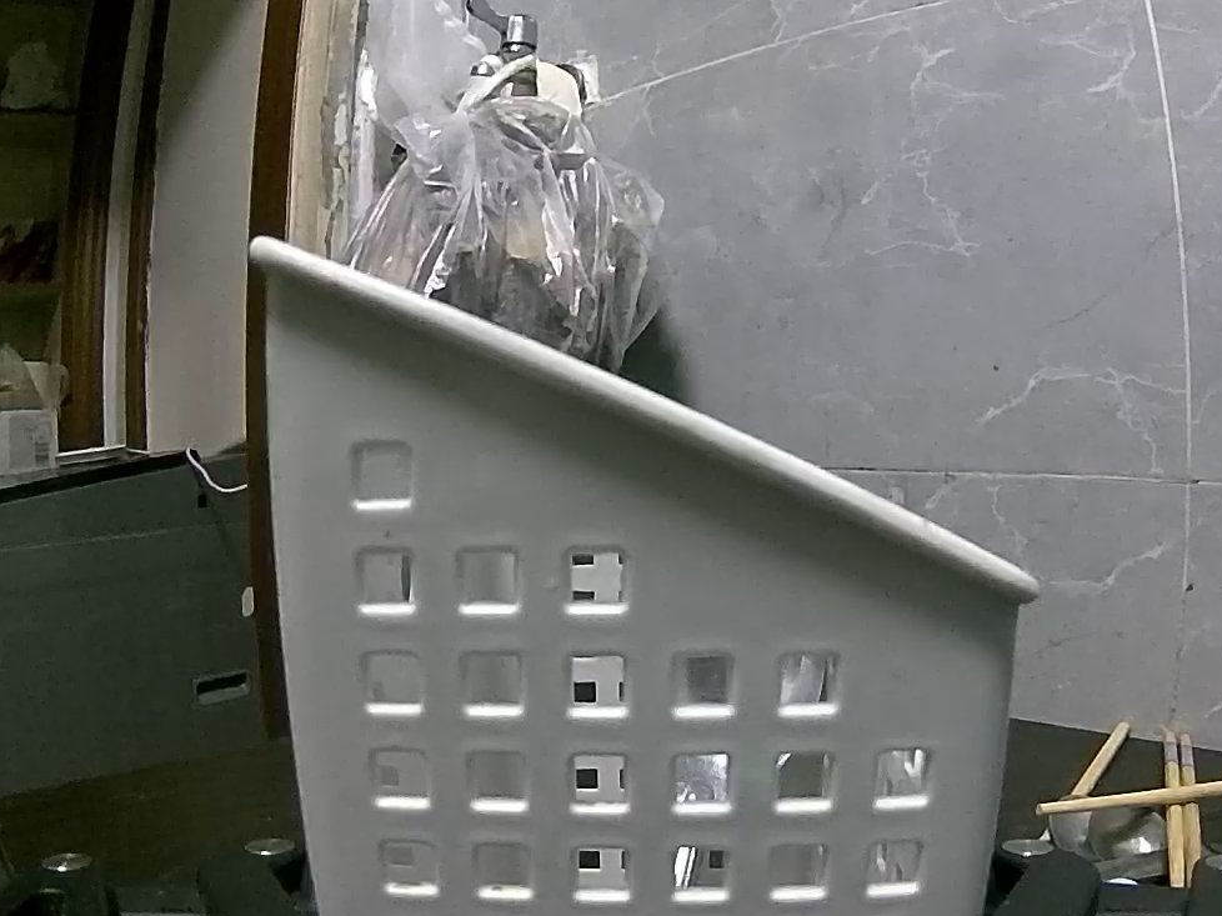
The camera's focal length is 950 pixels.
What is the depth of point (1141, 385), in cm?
45.2
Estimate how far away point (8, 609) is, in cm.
84.9
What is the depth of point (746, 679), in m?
0.083
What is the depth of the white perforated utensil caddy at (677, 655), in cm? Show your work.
Real size: about 6.8 cm
Endpoints: (284, 653), (1011, 658)
Apparent size = sqrt((1011 - 284)^2 + (658 - 653)^2) = 727 px
Distance from the camera = focal length * real size / apparent size = 950 * 6.8 / 727 = 8.9 cm
